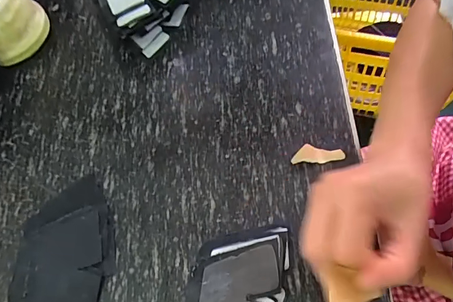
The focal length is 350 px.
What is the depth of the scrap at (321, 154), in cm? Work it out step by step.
Edge pixels: (292, 157), (345, 156)
Physical size ~ 5.0 cm
Apparent size = sqrt((345 - 292)**2 + (157 - 156)**2) = 53 px
Distance from the camera = focal length * physical size / apparent size = 350 * 5.0 / 53 = 33.0 cm
